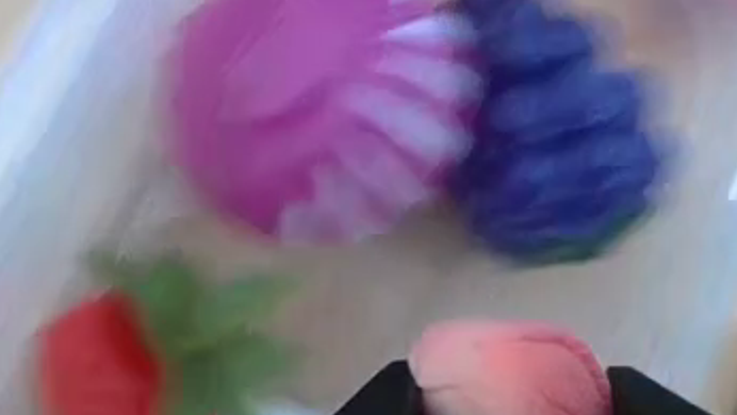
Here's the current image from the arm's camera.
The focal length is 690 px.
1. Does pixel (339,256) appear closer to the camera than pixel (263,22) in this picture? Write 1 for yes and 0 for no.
0
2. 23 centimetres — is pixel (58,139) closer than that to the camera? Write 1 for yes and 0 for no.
1
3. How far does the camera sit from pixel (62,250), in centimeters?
Approximately 14.4 centimetres
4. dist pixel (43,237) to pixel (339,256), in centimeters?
Approximately 5.9 centimetres
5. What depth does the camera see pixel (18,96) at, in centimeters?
Approximately 14.4 centimetres
